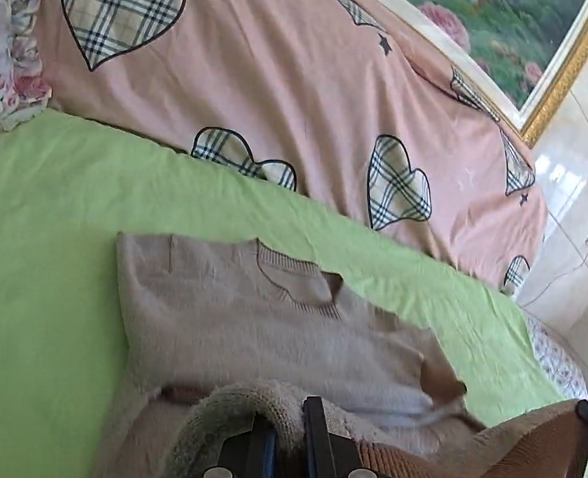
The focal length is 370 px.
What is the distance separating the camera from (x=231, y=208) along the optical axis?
1.777 ft

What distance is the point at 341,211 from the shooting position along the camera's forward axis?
73.0 centimetres

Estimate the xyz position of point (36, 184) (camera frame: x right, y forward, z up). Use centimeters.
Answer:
(-29.5, 34.8, 7.8)

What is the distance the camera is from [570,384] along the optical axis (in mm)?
1402

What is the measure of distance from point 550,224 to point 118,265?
158.2 cm

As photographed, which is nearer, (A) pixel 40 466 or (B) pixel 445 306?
(A) pixel 40 466

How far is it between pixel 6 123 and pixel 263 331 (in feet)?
1.522

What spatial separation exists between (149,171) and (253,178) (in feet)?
0.635

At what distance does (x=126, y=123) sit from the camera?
1.723 ft

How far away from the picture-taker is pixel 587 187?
1.234 meters

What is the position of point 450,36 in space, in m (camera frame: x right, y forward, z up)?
(0.406, 0.807, 0.563)

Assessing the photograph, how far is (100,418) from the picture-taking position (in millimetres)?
202

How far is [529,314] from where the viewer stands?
1568 mm

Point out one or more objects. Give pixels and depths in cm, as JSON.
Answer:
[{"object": "small beige knit sweater", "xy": [250, 328], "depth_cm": 35.6}]

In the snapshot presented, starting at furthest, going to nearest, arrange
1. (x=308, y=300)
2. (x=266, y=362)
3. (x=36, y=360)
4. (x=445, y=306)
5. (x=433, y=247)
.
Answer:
(x=433, y=247) → (x=445, y=306) → (x=308, y=300) → (x=266, y=362) → (x=36, y=360)

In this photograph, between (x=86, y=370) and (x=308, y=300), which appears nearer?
(x=86, y=370)

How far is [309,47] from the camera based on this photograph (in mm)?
543

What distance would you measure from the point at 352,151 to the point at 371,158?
0.148ft
